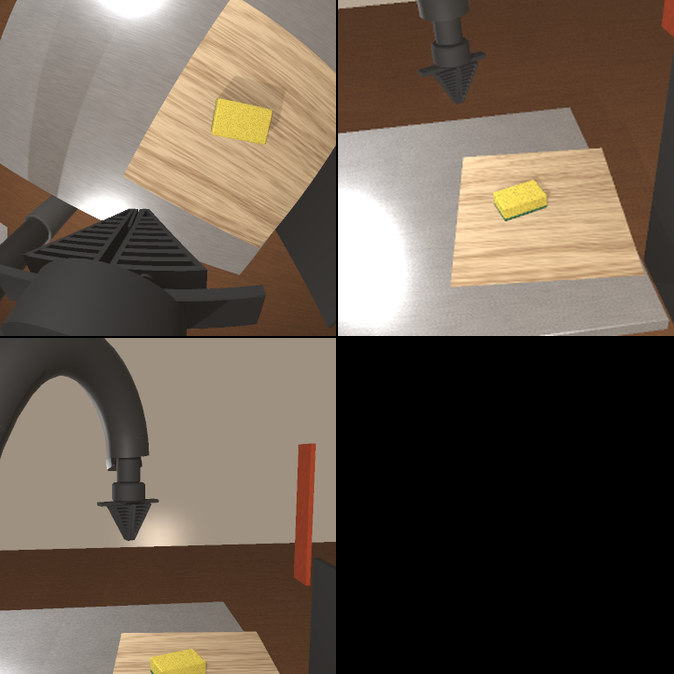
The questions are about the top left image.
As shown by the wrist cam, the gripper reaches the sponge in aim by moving up.
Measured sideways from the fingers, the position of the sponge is 12.3 centimeters to the right.
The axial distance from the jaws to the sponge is 27.9 centimeters.
